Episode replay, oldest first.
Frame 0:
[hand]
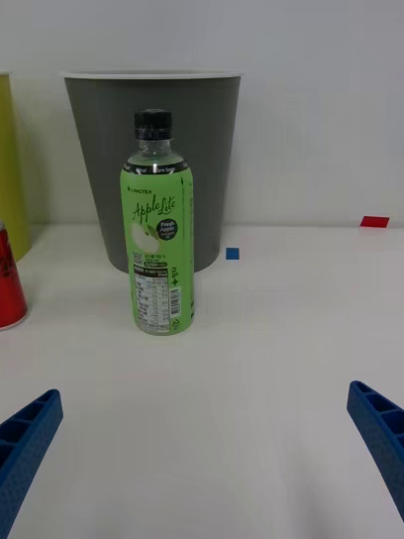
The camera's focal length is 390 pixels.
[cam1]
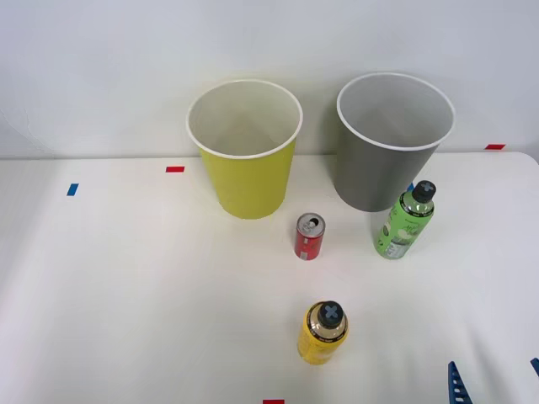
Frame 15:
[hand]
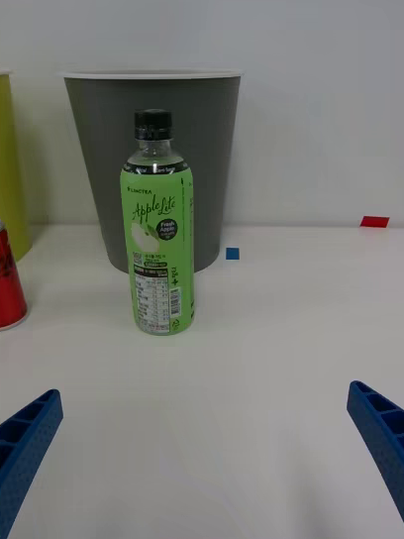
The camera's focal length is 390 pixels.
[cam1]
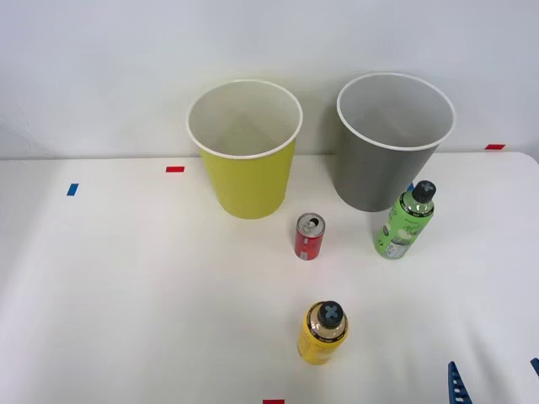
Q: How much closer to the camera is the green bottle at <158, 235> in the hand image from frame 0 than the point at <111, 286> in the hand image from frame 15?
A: 5.6 inches.
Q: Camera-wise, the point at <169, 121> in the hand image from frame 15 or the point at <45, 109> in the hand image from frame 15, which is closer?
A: The point at <169, 121> in the hand image from frame 15.
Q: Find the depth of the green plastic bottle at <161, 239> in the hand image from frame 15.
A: 13.2 inches.
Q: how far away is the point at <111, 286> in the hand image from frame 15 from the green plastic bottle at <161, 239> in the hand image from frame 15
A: 6.6 inches.
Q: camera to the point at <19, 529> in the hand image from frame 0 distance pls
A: 8.9 inches.
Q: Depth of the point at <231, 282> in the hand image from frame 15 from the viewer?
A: 19.2 inches.
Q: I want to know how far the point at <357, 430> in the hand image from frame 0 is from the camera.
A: 11.4 inches.
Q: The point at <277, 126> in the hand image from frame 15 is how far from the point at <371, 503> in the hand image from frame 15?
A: 19.2 inches.
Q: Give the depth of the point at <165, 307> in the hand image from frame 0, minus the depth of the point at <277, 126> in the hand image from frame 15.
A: -7.8 inches.
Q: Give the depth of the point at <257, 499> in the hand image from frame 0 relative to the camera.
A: 9.5 inches.
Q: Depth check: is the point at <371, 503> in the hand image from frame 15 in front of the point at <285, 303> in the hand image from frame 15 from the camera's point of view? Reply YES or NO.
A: YES.
